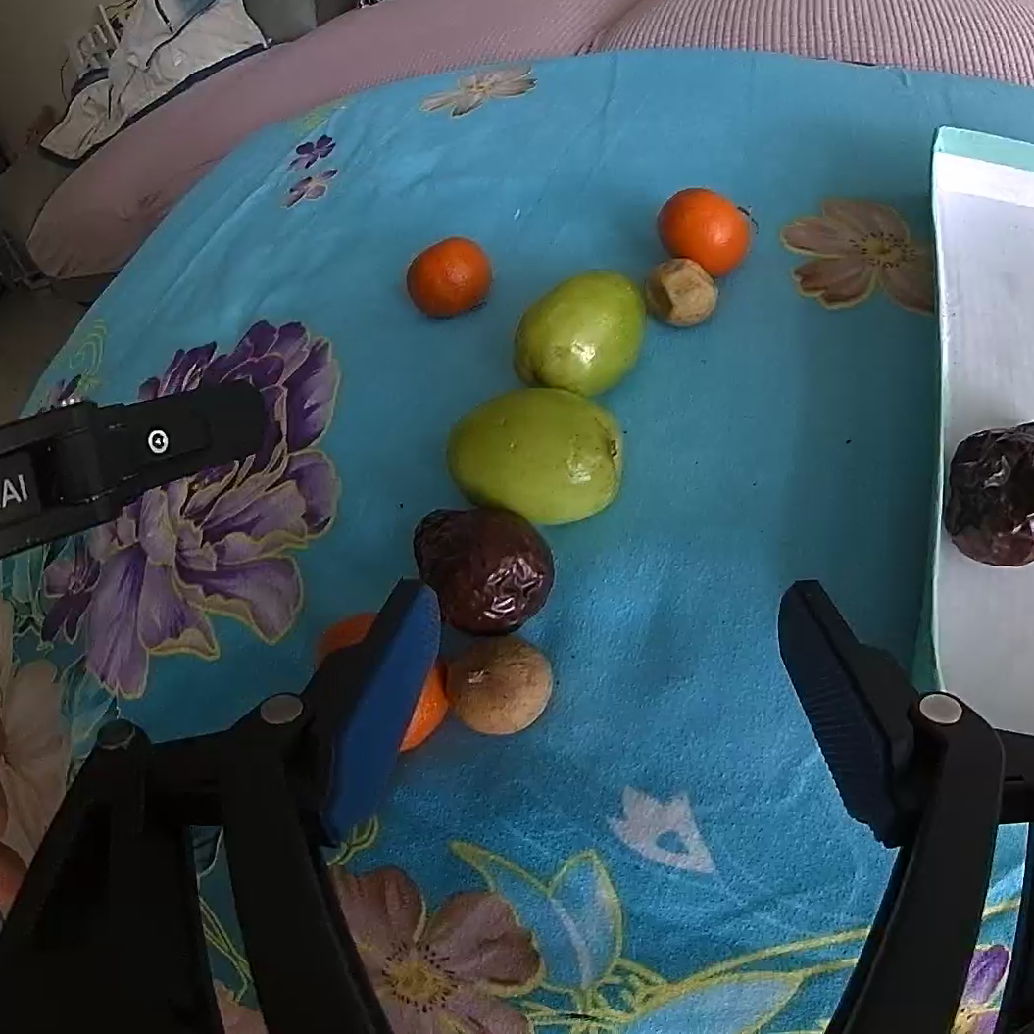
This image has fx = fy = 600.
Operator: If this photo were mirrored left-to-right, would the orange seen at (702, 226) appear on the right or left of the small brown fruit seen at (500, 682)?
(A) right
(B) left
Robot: B
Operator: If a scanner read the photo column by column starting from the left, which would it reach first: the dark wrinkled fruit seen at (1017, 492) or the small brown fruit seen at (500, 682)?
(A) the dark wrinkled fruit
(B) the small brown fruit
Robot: B
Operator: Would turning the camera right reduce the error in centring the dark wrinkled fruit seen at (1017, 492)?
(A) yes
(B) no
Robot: A
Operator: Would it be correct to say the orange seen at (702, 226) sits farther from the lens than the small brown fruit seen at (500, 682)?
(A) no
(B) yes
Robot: B
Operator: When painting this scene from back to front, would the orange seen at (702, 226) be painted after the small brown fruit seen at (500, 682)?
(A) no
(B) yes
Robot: A
